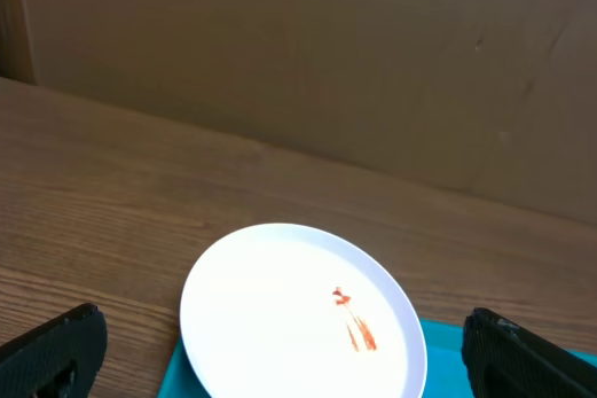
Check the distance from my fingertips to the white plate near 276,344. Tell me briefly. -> 0.199 m from the fingertips.
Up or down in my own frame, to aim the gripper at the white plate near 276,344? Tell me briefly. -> It's down in the gripper's frame.
